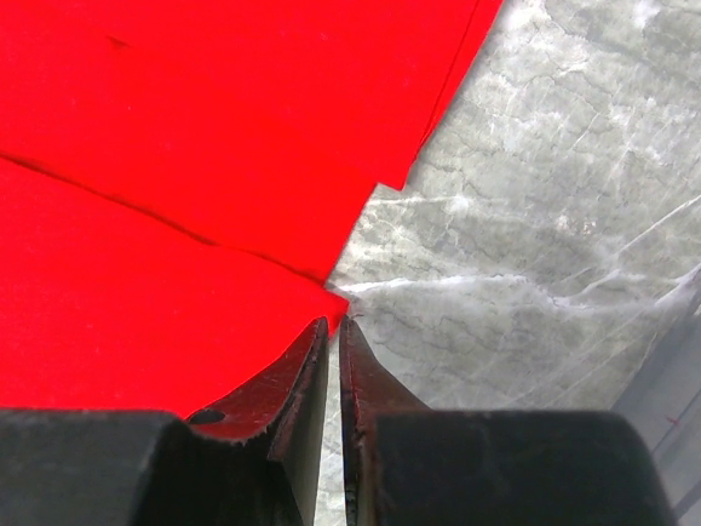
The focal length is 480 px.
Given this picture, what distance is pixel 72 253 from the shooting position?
0.17 meters

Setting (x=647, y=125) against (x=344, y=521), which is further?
(x=344, y=521)

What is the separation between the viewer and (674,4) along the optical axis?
14.6 centimetres

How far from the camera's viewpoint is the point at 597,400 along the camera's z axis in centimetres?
18.0

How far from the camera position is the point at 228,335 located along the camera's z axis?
17.2 cm

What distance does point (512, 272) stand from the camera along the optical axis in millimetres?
168

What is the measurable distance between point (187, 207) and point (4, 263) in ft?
0.23

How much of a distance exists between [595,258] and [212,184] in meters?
0.13

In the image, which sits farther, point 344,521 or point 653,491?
point 344,521

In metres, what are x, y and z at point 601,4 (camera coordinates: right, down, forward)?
(0.077, -0.080, 0.147)

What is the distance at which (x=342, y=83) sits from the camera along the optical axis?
0.491 feet

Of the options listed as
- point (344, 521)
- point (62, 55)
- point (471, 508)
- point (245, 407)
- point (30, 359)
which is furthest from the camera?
point (344, 521)

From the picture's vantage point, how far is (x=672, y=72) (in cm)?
15.1

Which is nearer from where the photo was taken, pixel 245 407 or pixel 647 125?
pixel 245 407

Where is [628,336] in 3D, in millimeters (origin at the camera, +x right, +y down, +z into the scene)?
(102, 27, 173)

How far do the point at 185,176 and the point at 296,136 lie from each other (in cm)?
3.9

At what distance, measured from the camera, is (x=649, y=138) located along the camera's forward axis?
156 mm

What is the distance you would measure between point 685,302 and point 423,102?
11.8 centimetres

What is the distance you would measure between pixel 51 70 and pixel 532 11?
5.98 inches

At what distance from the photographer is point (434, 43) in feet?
0.48

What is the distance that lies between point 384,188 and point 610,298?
0.09 m

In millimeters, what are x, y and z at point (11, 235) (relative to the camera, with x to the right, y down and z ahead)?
(-118, -9, 164)

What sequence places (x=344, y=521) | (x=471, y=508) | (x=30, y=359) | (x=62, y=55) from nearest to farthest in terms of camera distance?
(x=471, y=508), (x=62, y=55), (x=30, y=359), (x=344, y=521)
